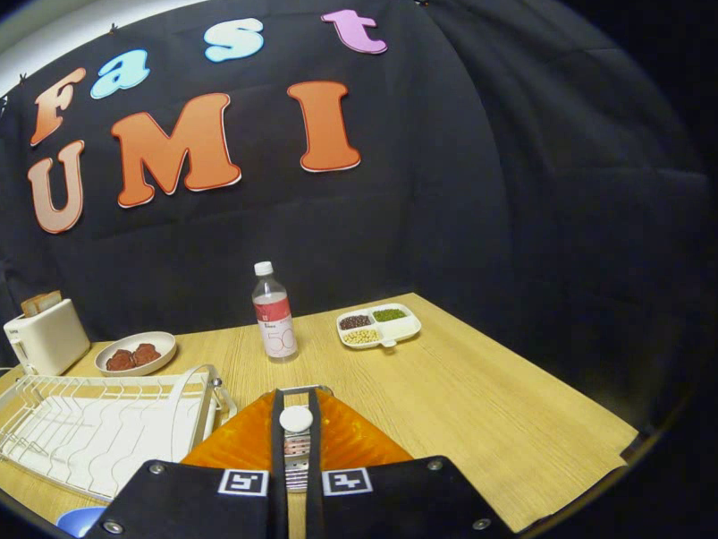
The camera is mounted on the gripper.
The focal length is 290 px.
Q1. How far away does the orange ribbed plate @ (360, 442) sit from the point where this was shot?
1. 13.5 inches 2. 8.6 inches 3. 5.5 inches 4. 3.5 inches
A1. 4

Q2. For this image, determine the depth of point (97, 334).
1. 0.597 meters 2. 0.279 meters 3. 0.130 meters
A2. 1

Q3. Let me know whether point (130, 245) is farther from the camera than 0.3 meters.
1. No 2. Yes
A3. 2

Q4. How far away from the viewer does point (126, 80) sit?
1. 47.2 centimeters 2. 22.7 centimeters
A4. 1

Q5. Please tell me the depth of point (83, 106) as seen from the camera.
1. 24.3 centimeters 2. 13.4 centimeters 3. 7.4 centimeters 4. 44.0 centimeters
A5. 4

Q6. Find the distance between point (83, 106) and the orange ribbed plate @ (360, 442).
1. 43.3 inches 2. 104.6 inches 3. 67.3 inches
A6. 1

